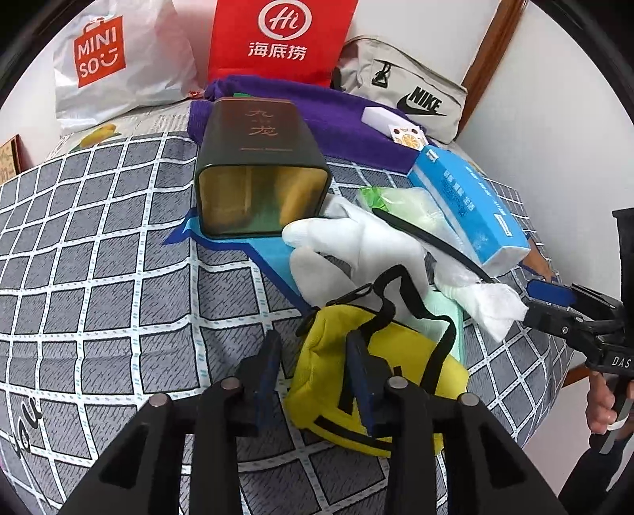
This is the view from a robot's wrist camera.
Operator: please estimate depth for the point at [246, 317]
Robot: The camera is 5.2 inches from the point at [246, 317].
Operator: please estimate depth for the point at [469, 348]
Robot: The camera is 6.5 inches from the point at [469, 348].
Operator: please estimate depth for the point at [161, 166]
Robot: The camera is 6.8 inches from the point at [161, 166].
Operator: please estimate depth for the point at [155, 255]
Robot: The camera is 5.4 inches from the point at [155, 255].
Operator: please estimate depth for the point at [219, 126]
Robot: The camera is 5.2 inches from the point at [219, 126].
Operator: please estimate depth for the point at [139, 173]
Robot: The camera is 6.4 inches from the point at [139, 173].
